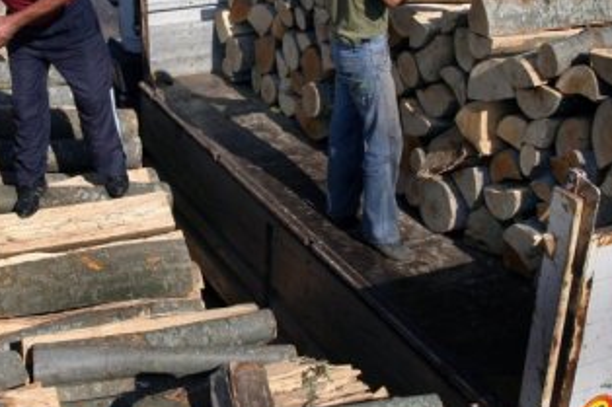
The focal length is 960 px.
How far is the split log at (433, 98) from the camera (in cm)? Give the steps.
Edges: (429, 84), (444, 118)
Real size ≈ 19.0 cm
Size in pixels = √((444 - 429)² + (118 - 84)²) = 37 px
Depth = focal length · real size / size in pixels = 960 · 19.0 / 37 = 493.0 cm
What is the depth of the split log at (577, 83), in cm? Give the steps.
Edges: (554, 83), (605, 96)
Real size ≈ 22.7 cm
Size in pixels = √((605 - 554)² + (96 - 83)²) = 53 px
Depth = focal length · real size / size in pixels = 960 · 22.7 / 53 = 411.2 cm
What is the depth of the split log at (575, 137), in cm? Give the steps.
Edges: (566, 118), (566, 156)
Real size ≈ 16.8 cm
Size in pixels = 156 - 118 = 38 px
Depth = focal length · real size / size in pixels = 960 · 16.8 / 38 = 424.4 cm
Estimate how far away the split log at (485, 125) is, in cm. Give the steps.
Edges: (457, 112), (512, 112)
Real size ≈ 27.0 cm
Size in pixels = 512 - 457 = 55 px
Depth = focal length · real size / size in pixels = 960 · 27.0 / 55 = 471.3 cm
